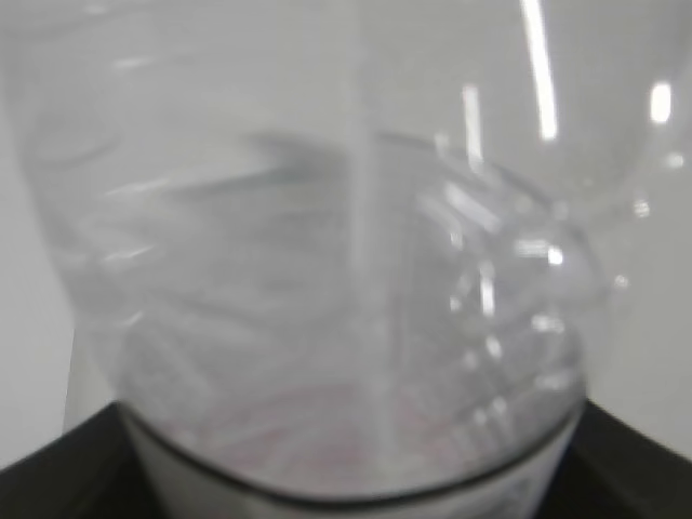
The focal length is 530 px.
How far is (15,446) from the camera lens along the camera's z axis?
21.6 centimetres

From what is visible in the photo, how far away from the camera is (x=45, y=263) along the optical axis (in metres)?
0.23

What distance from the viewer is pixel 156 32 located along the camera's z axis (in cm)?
28.9

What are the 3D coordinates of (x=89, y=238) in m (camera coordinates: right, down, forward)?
(-0.117, -0.001, 0.240)

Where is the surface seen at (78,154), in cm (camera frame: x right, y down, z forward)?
(-12.3, -4.0, 24.4)

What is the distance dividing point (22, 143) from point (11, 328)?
7.5 centimetres

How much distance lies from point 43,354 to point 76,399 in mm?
30

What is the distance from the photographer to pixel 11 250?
0.22m

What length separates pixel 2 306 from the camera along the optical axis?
21.2cm

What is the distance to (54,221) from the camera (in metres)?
0.23

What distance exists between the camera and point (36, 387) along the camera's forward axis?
0.23m

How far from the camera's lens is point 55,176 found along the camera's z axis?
233 mm

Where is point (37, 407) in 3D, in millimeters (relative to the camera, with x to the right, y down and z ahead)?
(-132, 71, 227)

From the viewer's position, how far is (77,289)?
233 millimetres
